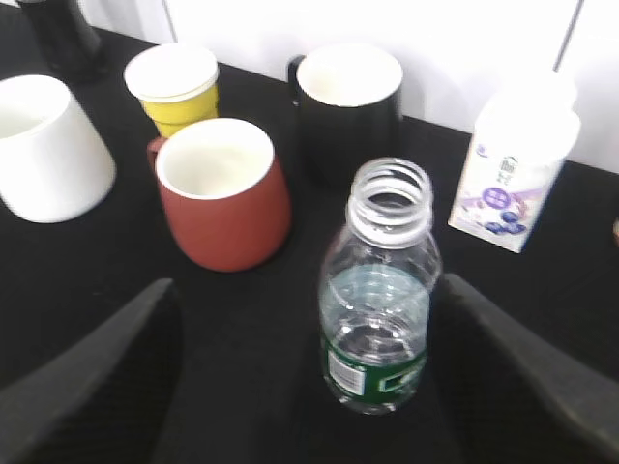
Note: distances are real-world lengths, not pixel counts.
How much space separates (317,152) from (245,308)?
0.139 m

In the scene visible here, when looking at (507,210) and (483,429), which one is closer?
(483,429)

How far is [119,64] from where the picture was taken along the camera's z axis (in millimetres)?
536

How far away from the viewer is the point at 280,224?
329 millimetres

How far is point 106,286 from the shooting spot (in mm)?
347

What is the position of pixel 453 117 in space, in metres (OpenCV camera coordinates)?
(0.131, -0.090, 0.440)

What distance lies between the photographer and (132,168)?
0.423 meters

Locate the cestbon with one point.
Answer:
(379,290)

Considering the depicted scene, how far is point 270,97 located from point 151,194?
6.07 inches

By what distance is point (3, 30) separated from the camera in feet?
1.989

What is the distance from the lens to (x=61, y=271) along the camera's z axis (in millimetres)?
361

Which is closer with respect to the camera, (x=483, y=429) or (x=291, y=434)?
(x=483, y=429)

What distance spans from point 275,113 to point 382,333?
0.951 ft

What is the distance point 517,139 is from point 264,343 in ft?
0.643

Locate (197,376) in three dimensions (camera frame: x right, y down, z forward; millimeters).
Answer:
(-70, 99, 292)

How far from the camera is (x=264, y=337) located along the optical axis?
0.996 feet

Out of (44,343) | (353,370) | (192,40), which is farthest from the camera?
(192,40)

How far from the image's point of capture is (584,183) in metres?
0.355
